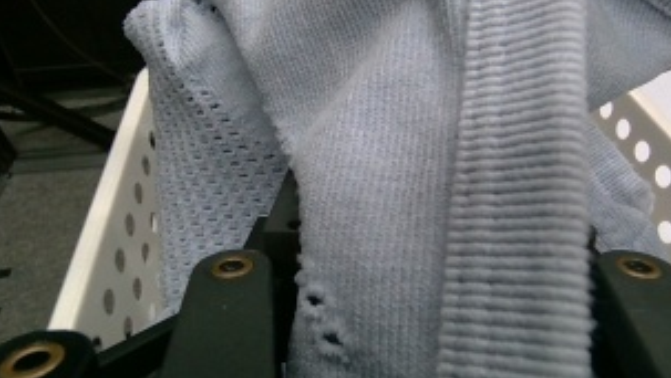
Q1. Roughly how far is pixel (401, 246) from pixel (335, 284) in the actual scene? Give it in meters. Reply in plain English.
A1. It's about 0.012 m.

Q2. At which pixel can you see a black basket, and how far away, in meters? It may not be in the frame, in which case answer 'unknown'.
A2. unknown

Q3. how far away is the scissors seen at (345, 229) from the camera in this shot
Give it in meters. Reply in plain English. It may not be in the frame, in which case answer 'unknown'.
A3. unknown

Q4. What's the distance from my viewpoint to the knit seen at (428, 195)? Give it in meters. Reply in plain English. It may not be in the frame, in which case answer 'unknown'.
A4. Somewhere near 0.072 m.

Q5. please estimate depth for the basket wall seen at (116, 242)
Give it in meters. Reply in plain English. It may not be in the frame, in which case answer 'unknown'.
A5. Depth: 0.153 m.

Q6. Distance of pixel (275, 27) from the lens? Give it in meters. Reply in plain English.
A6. Roughly 0.099 m.

